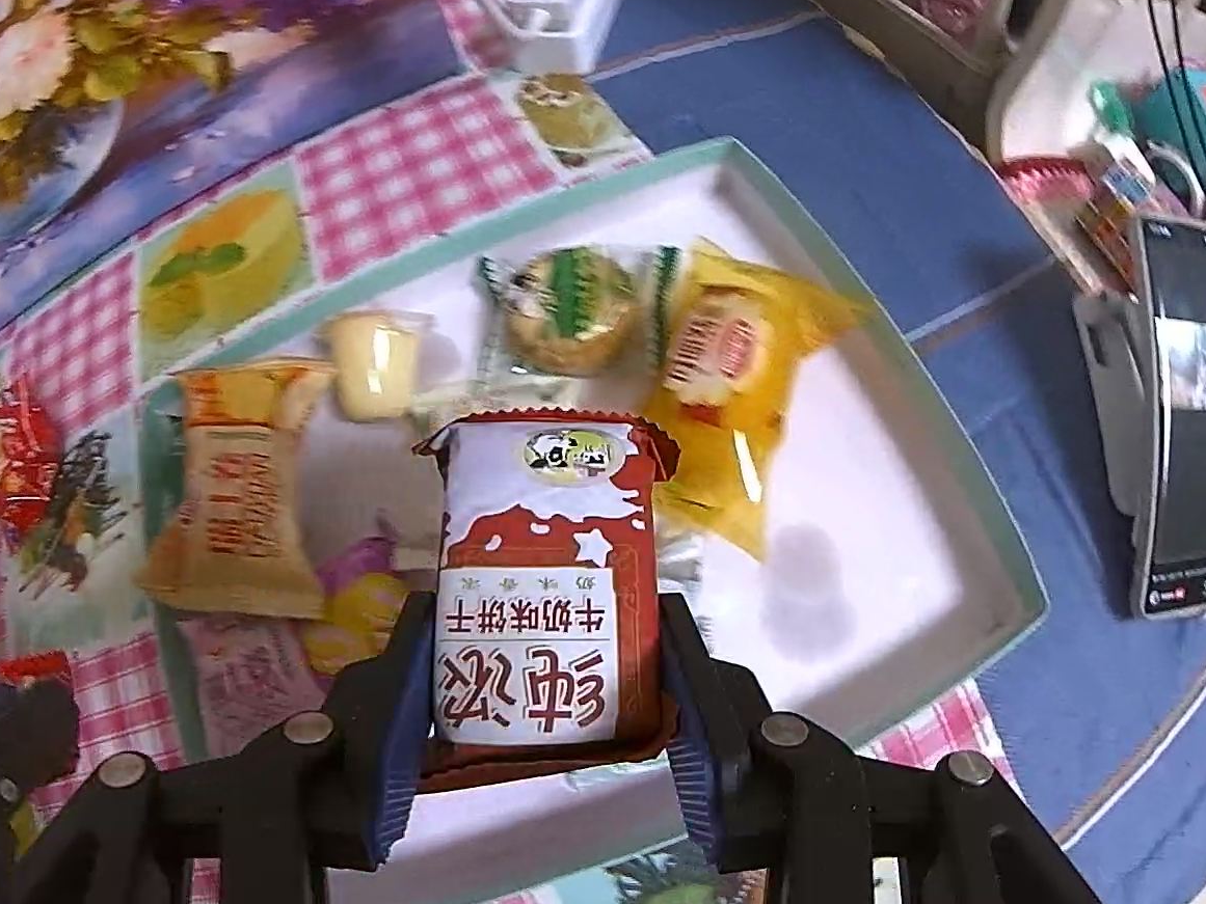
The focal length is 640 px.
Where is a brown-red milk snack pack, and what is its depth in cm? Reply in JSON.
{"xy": [546, 614], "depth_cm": 10.5}
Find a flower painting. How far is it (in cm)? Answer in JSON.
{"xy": [45, 71], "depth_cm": 24.5}
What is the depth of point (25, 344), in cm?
33.2
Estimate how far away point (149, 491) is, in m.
0.23
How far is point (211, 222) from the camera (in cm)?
33.4
